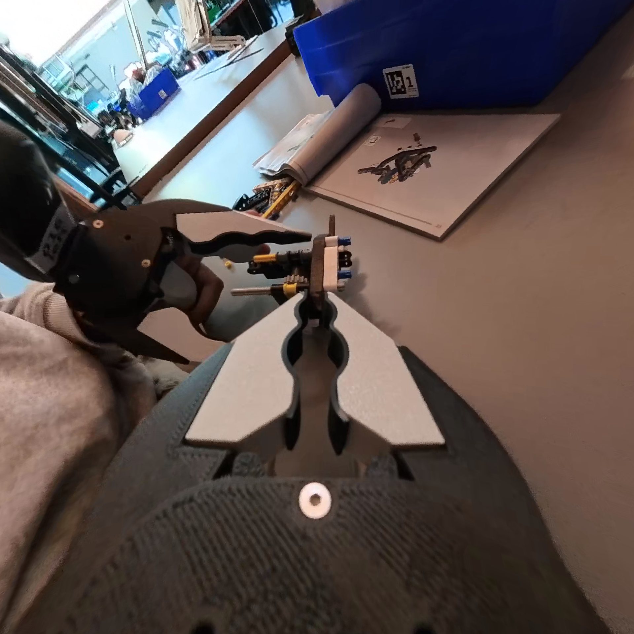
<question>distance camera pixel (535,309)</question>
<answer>Around 141 mm</answer>
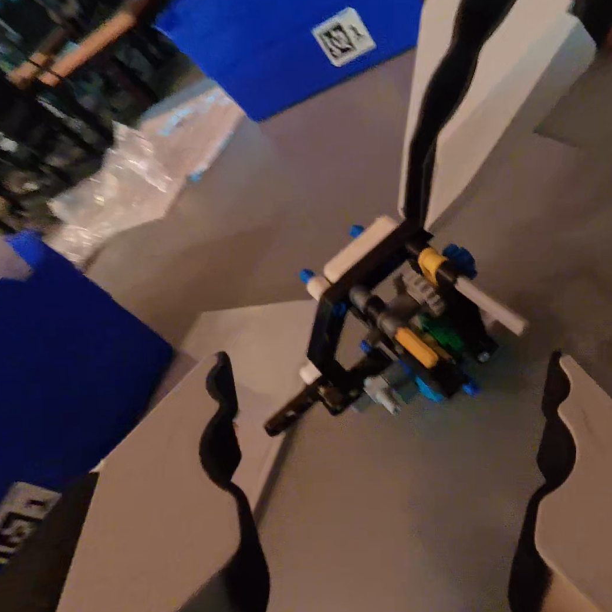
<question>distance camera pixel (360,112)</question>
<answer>Around 395 mm</answer>
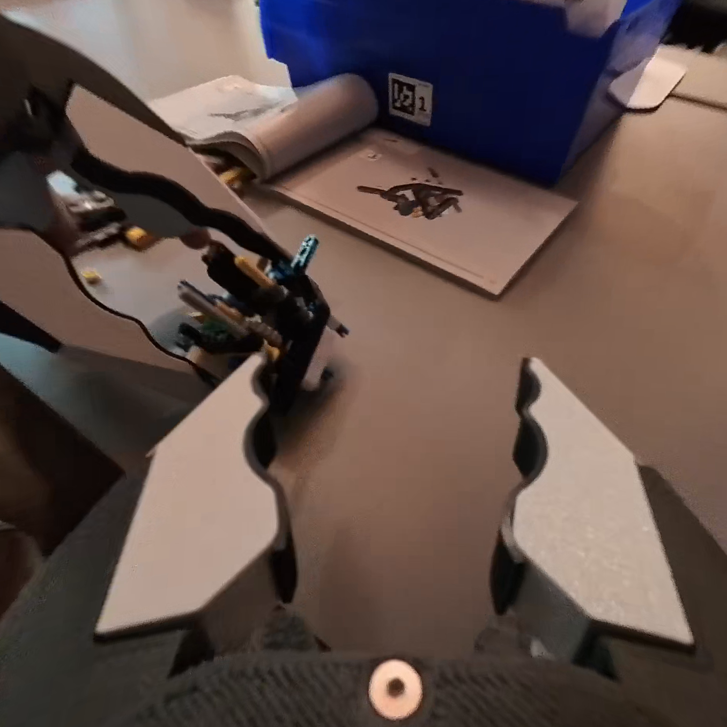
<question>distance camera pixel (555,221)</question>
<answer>Around 293 mm</answer>
